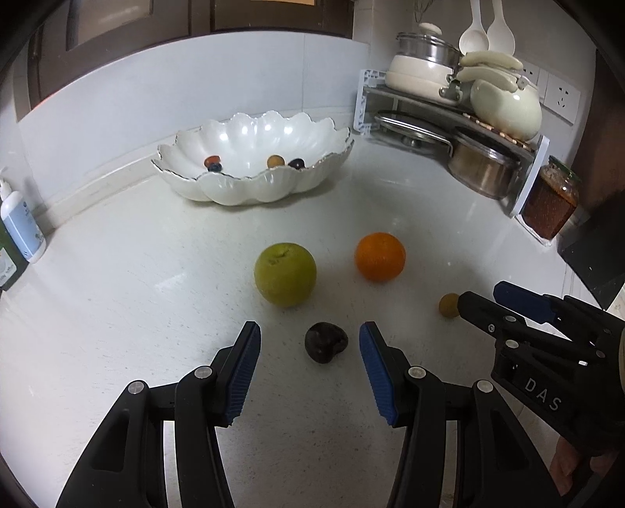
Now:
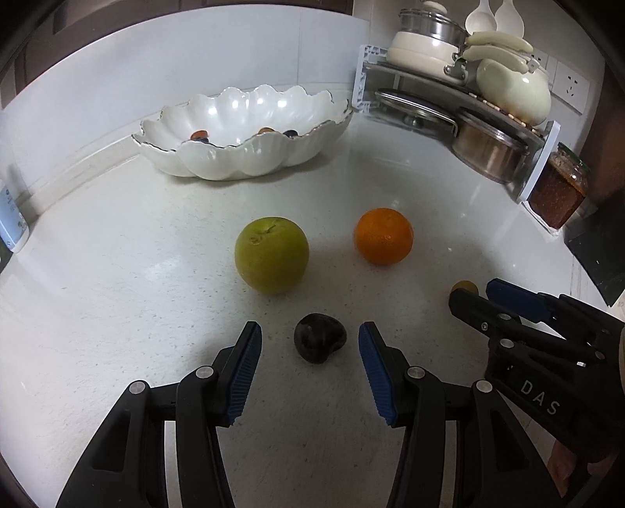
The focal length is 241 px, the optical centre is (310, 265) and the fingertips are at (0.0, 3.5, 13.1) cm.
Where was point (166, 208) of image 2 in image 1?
[186, 230]
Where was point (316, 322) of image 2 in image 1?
[322, 329]
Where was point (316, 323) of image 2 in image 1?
[322, 330]
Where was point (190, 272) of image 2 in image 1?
[212, 288]
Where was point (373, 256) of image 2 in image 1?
[371, 274]
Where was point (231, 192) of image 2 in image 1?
[245, 217]
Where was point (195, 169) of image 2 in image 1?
[213, 196]
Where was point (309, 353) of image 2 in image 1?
[317, 355]
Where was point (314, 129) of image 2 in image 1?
[319, 161]
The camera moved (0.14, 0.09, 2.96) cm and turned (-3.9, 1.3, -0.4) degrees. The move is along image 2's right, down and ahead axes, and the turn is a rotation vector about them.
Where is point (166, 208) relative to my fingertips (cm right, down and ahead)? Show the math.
In image 1: (186, 230)
Lens distortion: too large to triangulate
Estimated depth ≈ 21.5 cm
Right of the camera ≈ -15.1 cm
Down from the camera ≈ -5.9 cm
From the fingertips = (right, down, depth) − fingertips = (-15.1, -5.9, 21.5) − (0.0, 3.5, 13.1) = (-15.1, -9.4, 8.4) cm
Between the fingers? no
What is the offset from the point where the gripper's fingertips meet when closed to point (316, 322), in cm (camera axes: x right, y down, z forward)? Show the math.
In image 1: (322, 329)
Lens distortion: too large to triangulate
Estimated depth ≈ 12.8 cm
Right of the camera = (x − centre x) × depth / focal length = (316 − 310) × 12.8 / 241 = 0.3 cm
Down from the camera = (y − centre y) × depth / focal length = (322 − 265) × 12.8 / 241 = 3.0 cm
From the fingertips = (right, down, depth) − fingertips = (0.3, 3.0, 12.8) − (0.0, 3.5, 13.1) = (0.3, -0.5, -0.3) cm
Between the fingers? yes
